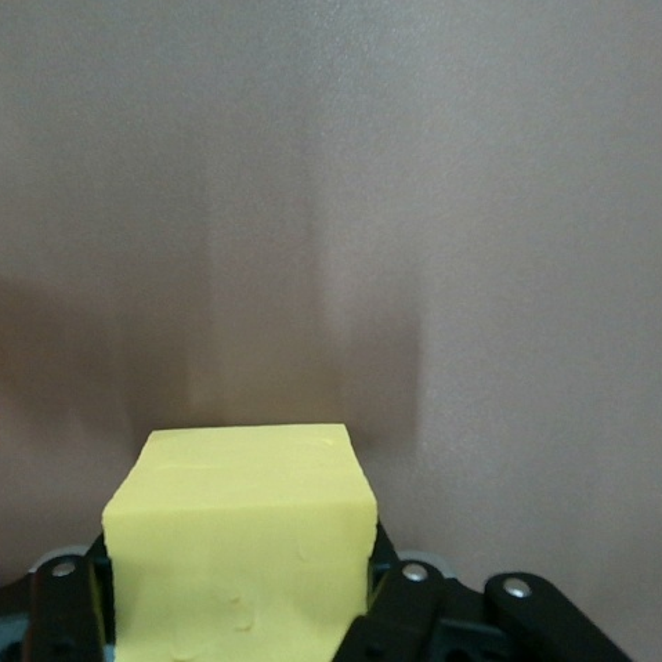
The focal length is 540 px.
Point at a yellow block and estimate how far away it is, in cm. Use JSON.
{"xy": [241, 527], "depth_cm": 12.0}
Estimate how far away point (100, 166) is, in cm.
16.3
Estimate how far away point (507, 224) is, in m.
0.161
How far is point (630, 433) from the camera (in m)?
0.170
